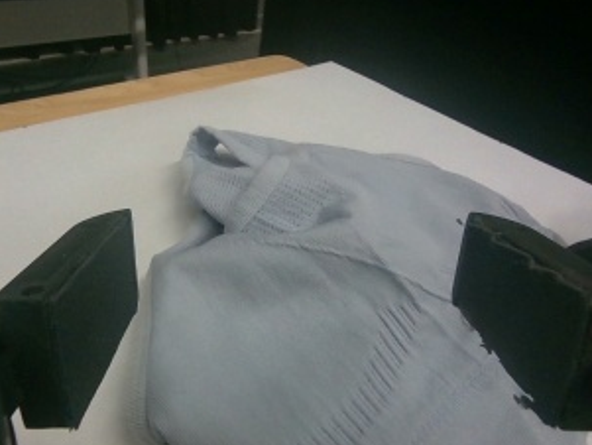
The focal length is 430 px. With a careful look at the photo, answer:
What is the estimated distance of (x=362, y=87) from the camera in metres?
0.54

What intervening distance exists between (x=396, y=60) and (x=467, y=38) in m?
0.21

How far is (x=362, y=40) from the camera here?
1.15 m

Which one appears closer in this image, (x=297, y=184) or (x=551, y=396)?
(x=551, y=396)

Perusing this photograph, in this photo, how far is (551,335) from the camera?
7.6 centimetres

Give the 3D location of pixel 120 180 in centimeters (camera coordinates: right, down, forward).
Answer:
(-13.7, -3.3, 32.3)

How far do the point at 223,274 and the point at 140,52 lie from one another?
1.73 metres

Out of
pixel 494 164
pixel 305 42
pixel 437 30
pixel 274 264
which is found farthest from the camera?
pixel 305 42

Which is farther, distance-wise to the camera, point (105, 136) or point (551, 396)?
point (105, 136)

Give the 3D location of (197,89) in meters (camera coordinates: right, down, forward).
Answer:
(-0.120, -0.162, 0.512)

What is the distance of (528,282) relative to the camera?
0.264 ft

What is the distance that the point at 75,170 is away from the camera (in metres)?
0.32

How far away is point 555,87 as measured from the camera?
28.46 inches

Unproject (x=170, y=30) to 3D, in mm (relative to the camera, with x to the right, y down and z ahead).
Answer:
(-668, -1015, 2205)

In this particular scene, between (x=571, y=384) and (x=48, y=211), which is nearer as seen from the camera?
(x=571, y=384)

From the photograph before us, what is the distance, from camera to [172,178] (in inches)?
13.19

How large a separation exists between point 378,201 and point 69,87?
1871 millimetres

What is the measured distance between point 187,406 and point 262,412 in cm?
3.2

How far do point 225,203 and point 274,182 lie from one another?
0.114 feet

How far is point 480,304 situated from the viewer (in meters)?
0.09

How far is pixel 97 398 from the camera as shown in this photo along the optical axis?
0.635 feet

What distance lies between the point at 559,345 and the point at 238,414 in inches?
5.47

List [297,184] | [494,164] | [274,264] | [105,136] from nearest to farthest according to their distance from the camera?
[274,264] < [297,184] < [105,136] < [494,164]
